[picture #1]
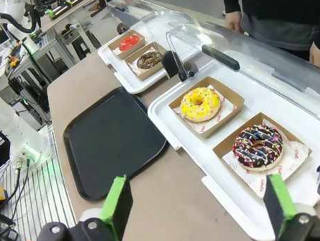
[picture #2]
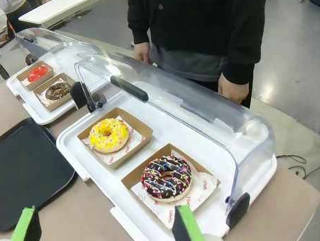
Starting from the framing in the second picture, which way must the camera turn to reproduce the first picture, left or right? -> left
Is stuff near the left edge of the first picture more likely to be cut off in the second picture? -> yes
